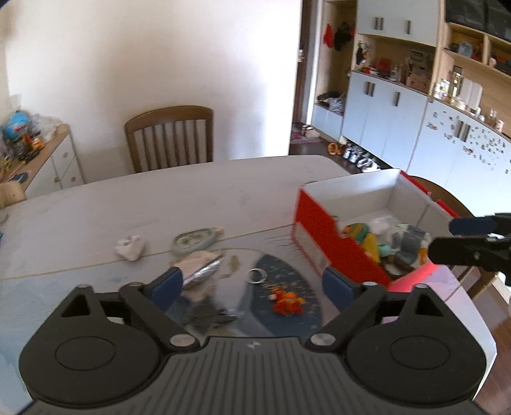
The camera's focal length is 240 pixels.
distance between the orange toy at (287,304) and the foil packet at (201,271): 13 cm
the orange toy at (287,304) longest visible dimension: 5 cm
shallower of the foil packet at (201,271) and the oval tag at (193,239): the foil packet
measured depth of the orange toy at (287,304): 31 cm
